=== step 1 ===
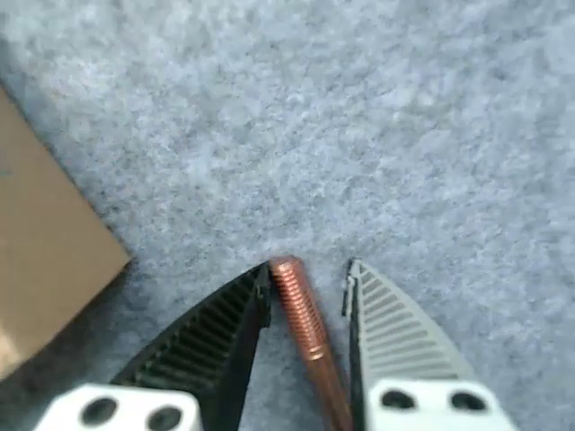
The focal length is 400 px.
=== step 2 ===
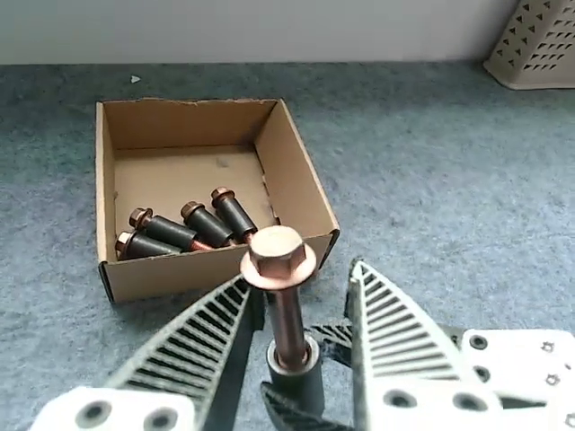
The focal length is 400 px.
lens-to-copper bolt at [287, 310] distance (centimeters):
11
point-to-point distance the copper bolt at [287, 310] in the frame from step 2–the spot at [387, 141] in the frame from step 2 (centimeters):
36
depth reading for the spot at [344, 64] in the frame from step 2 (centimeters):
53
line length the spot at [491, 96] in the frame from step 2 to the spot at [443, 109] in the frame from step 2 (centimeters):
10
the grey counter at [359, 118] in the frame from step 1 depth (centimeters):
11
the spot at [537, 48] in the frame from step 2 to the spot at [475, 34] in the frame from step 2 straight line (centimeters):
8
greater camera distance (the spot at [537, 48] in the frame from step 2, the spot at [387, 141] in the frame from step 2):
spot at [537, 48] in the frame from step 2
